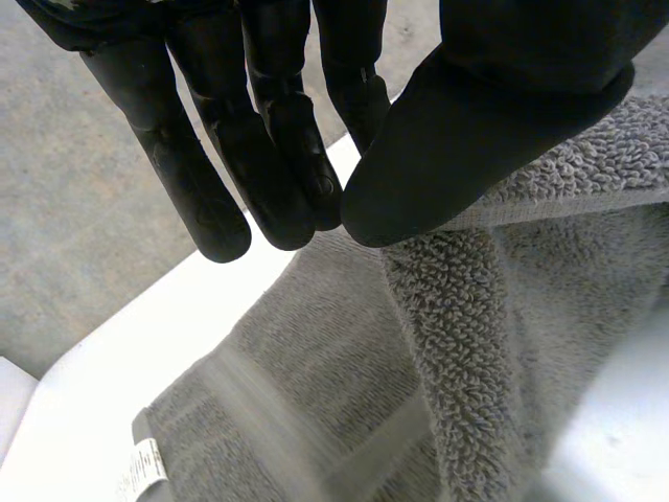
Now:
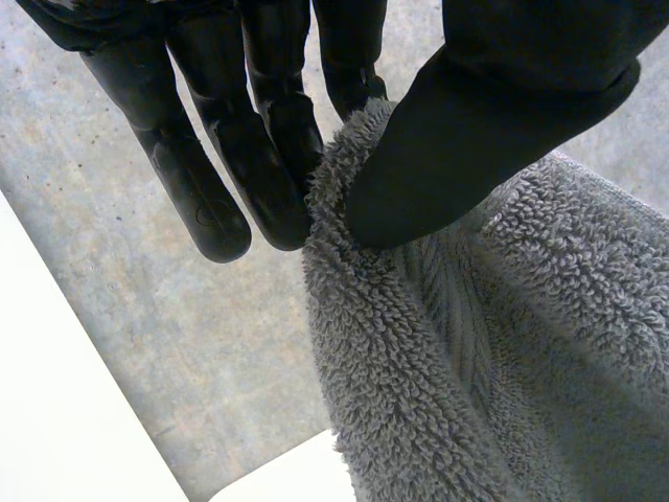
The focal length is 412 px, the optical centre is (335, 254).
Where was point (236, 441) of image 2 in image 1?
[67, 298]
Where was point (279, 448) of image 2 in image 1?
[124, 296]
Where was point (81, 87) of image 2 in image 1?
out of view
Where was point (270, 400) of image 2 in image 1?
[94, 244]
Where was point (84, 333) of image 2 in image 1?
out of view
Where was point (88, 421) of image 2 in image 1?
out of view
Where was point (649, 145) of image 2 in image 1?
out of view
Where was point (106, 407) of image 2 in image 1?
out of view
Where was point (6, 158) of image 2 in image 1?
out of view
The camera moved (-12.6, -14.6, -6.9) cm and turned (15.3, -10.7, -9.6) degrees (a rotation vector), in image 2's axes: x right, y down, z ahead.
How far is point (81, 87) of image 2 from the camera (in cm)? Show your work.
In image 1: out of view, so can't triangulate
Depth by eye ~ 60.0 cm
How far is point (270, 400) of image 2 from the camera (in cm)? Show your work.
In image 1: (94, 244)
Lens distortion: small
Corrected for the turn = (94, 244) rotated by (-15.3, 10.7, 9.6) degrees = (181, 320)
Shift in x = 181 - 270 = -89 px
Pixels from centre = 181 - 335 = -154 px
Depth = (focal length * move right - pixels from centre * move ahead) / shift = (412 * (-12.6) - (-154) * (-6.9)) / (-89) = (-5191.2 - 1062.6) / (-89) = -6253.8 / (-89) = 70.3 cm
